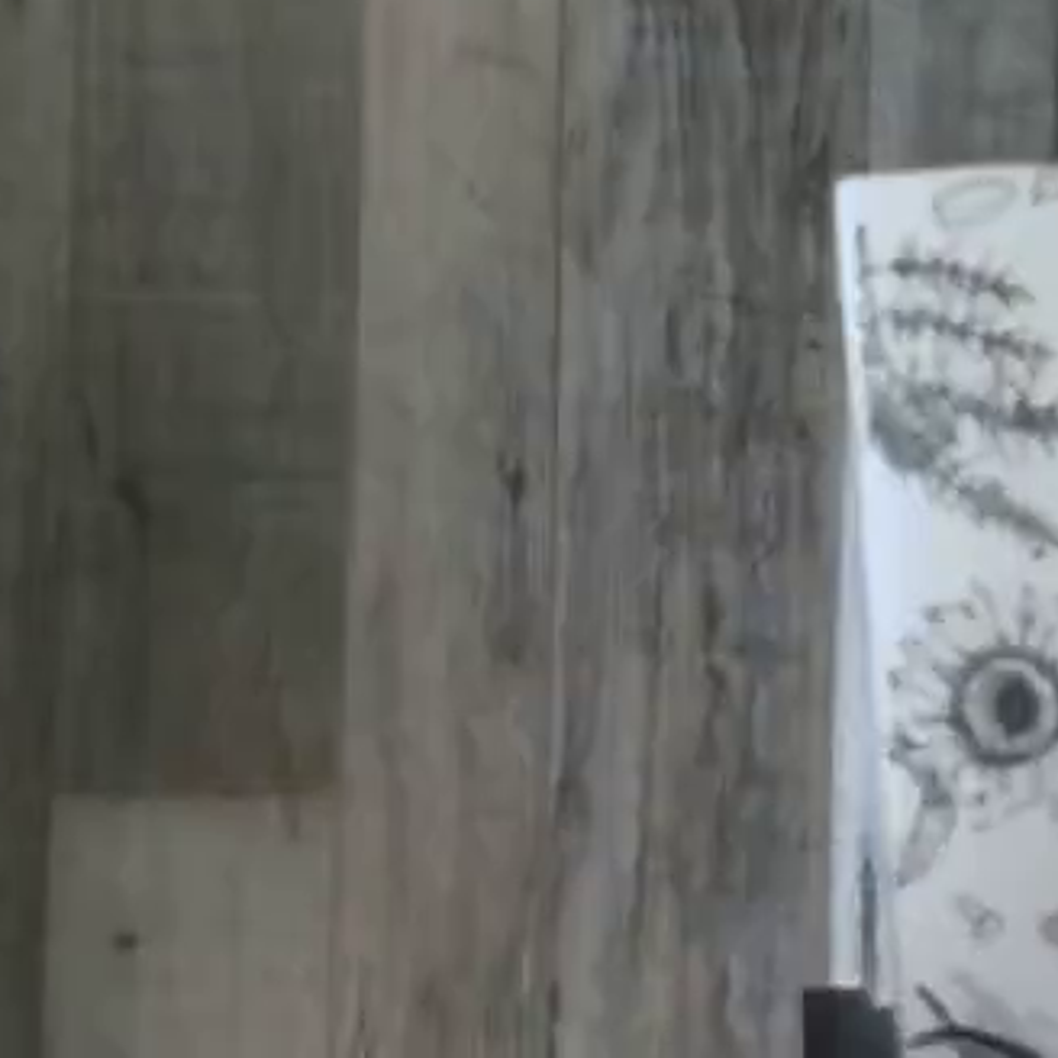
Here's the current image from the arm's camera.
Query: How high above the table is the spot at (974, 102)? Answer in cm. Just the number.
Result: 0.0
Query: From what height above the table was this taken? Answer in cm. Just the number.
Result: 45.5
